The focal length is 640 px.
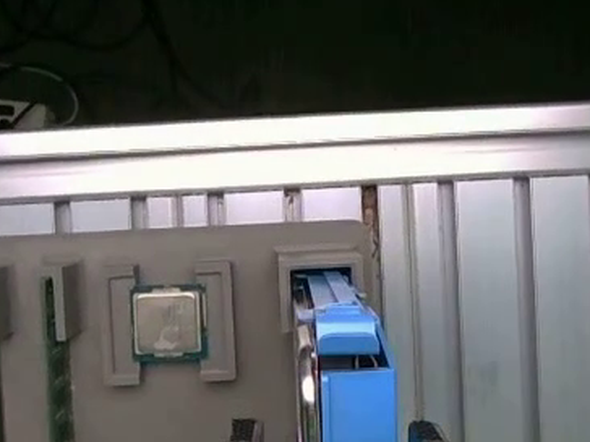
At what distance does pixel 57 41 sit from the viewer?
45.43 inches

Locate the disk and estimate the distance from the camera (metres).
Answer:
[354, 386], 0.176 metres

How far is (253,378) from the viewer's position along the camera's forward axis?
327 mm

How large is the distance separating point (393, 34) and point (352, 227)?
35.90 inches

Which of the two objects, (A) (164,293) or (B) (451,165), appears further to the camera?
(B) (451,165)

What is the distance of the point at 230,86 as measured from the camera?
3.805 feet

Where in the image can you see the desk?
(589, 337)

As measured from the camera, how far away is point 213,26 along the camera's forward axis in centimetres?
115.3

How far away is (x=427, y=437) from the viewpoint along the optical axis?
0.482ft

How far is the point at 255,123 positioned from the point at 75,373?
0.514 feet

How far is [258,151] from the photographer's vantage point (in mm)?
332

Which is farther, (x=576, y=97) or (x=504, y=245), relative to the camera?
(x=576, y=97)

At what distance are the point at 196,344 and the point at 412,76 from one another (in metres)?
0.95

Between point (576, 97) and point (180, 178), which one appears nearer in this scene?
point (180, 178)

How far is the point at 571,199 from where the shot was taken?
33.5 cm

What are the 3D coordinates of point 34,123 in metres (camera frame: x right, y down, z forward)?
(-0.463, -0.173, 1.132)

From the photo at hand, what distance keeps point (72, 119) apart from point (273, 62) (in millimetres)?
380

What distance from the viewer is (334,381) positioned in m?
0.18

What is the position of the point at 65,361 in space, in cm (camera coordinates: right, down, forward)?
(-11.4, 7.0, 32.1)
